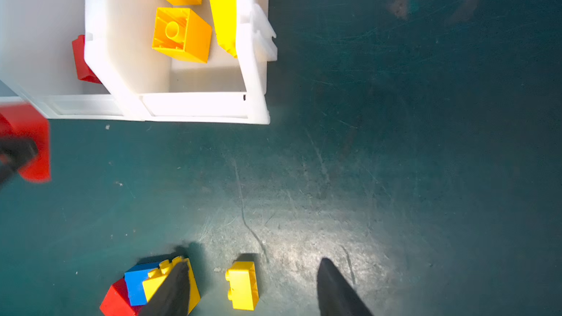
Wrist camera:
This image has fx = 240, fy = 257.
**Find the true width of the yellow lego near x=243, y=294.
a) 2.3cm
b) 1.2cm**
a

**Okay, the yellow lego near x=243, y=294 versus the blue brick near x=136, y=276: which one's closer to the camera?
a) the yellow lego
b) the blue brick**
a

